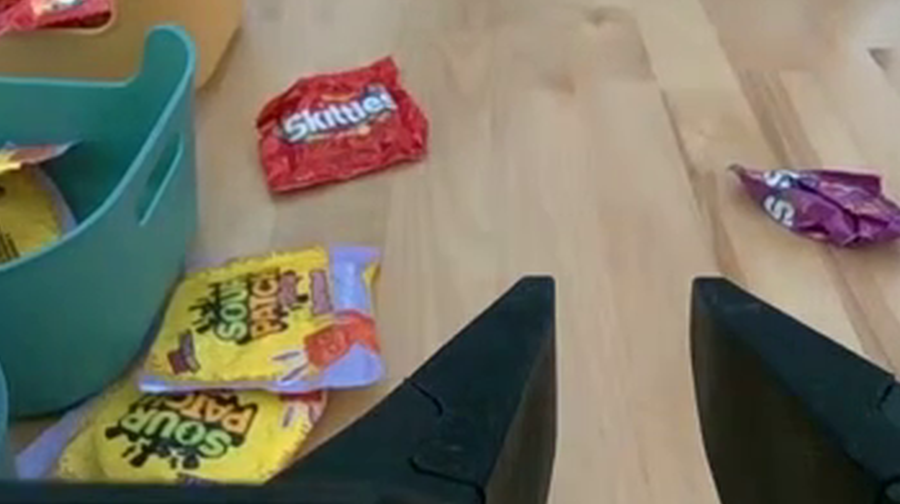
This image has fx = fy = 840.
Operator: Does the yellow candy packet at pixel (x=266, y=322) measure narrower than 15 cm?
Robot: Yep.
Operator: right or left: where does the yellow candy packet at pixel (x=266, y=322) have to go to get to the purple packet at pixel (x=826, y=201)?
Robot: right
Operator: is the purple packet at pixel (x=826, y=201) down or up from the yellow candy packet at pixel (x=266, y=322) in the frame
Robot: up
